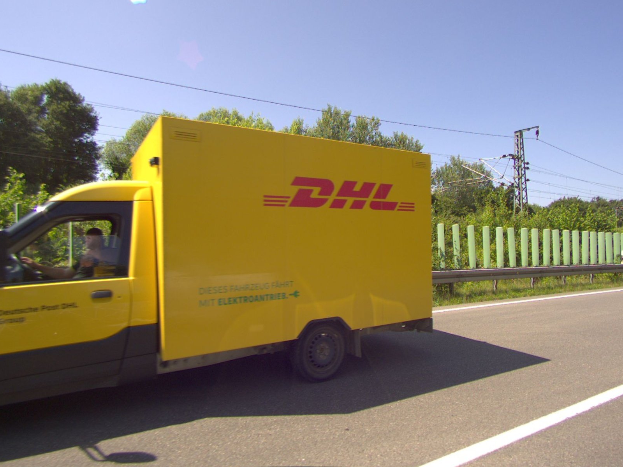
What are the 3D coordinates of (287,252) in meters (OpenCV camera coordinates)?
(-0.24, 0.18, 3.77)

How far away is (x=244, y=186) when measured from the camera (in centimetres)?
416

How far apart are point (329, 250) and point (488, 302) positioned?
6549 mm

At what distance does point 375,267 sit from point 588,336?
13.5 ft

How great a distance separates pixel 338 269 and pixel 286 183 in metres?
1.05

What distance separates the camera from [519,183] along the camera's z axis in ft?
93.9

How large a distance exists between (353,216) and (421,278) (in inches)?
49.1

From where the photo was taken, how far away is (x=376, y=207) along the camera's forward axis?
4367 mm

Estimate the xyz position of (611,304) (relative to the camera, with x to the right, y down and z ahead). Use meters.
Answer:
(7.02, 1.59, 9.09)

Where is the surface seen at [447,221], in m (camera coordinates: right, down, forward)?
(1.75, -0.15, 4.99)

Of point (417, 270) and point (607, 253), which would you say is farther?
point (607, 253)

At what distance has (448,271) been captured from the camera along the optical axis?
196 inches

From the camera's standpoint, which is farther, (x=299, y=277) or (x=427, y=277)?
(x=427, y=277)

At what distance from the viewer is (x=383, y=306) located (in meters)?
4.40

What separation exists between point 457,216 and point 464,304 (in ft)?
3.76

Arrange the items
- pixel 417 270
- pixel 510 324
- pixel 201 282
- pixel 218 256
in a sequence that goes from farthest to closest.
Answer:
pixel 510 324 → pixel 417 270 → pixel 218 256 → pixel 201 282

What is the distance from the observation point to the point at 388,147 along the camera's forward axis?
4.43 m

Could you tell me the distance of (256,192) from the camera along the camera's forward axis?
3.85 metres

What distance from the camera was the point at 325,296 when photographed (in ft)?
13.1

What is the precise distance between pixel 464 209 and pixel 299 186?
2551 mm

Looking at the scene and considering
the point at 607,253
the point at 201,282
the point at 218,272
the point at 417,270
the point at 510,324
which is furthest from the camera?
the point at 607,253

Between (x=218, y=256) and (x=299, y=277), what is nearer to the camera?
(x=299, y=277)

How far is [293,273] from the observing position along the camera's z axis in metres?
3.78
